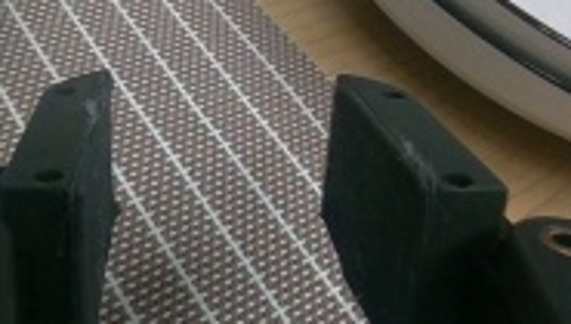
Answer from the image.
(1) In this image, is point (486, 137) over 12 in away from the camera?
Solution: Nope.
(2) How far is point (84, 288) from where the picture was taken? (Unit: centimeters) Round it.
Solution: Approximately 8 cm.
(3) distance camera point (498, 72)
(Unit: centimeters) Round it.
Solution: Approximately 15 cm.
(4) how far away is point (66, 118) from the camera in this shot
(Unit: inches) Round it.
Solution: Approximately 3 in.
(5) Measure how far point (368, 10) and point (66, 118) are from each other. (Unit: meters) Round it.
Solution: Approximately 0.13 m.
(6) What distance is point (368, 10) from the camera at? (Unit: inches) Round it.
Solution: Approximately 8 in.
